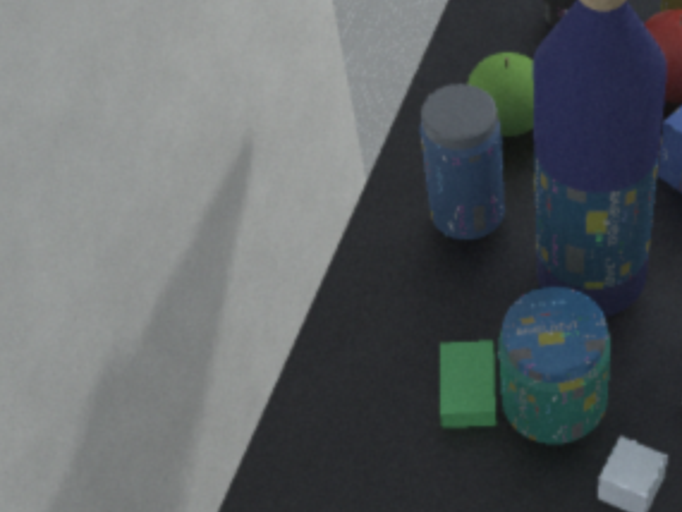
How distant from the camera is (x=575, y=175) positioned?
2.837ft

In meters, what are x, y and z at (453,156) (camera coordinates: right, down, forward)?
(0.083, -0.074, 0.970)

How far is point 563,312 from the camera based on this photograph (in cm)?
88.4

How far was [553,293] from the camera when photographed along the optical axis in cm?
89.4

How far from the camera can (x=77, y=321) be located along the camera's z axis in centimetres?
113.1

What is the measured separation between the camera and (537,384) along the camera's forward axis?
0.87m

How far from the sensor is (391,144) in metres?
1.13

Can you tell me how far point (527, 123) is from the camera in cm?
108.2

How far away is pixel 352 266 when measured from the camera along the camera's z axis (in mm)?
1056

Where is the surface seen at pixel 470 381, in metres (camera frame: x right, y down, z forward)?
(0.094, 0.092, 0.954)

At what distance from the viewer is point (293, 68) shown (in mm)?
1454
